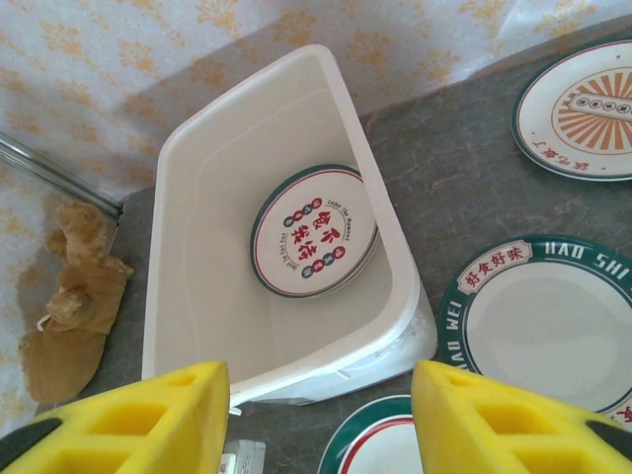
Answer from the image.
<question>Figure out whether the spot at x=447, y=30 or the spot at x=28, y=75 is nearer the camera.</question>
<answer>The spot at x=447, y=30</answer>
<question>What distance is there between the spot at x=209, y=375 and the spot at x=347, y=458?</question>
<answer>13.4 in</answer>
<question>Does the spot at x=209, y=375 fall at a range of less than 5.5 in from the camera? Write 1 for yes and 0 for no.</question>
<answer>1</answer>
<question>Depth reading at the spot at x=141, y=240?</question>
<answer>28.2 in</answer>
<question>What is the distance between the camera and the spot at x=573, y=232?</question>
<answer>14.4 in</answer>
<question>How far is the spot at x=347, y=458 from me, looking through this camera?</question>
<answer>14.3 in</answer>
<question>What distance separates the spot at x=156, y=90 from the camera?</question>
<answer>22.4 in</answer>
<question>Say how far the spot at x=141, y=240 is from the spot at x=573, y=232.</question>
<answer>26.5 in</answer>
